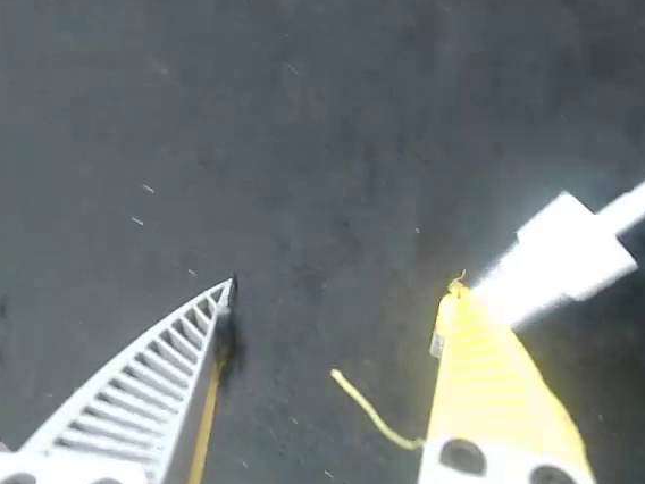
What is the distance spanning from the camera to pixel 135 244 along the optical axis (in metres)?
0.26

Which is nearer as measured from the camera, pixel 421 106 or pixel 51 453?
pixel 51 453

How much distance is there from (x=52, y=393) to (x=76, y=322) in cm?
4.8

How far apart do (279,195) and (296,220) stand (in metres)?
0.01

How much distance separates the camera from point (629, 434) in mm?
147

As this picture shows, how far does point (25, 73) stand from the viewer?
1.031 feet

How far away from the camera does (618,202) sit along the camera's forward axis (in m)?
0.15

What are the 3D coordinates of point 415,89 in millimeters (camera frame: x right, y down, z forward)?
(32, -52, 178)

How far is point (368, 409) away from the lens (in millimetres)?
189

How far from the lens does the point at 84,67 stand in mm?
282

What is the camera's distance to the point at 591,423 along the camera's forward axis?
15.2cm

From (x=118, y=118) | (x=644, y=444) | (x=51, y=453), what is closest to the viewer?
(x=51, y=453)

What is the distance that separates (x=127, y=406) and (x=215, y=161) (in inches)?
6.09

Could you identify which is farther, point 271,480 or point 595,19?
point 271,480

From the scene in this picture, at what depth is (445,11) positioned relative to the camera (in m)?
0.17

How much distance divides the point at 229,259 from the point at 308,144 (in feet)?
0.20

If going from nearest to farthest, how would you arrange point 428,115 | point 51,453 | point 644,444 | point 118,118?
point 51,453
point 644,444
point 428,115
point 118,118

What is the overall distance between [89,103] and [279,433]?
202 millimetres

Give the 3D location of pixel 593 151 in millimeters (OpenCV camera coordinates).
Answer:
(77, -26, 152)

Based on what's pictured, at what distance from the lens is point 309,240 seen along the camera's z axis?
0.662ft

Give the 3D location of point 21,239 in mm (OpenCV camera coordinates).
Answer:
(-188, -2, 313)

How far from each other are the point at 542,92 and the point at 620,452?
10.4 centimetres

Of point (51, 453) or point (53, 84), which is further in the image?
point (53, 84)
